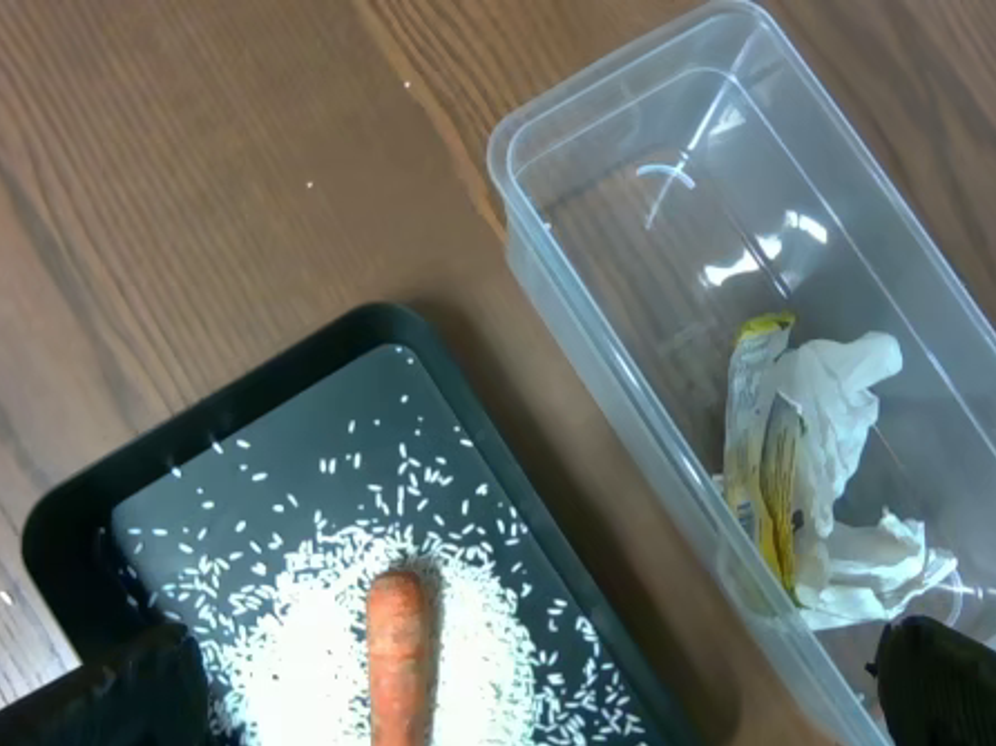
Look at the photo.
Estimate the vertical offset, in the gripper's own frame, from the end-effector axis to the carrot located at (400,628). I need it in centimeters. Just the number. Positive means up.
-15
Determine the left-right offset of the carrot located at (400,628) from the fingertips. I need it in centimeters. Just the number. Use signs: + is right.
-6
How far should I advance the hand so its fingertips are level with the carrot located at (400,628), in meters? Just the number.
0.17
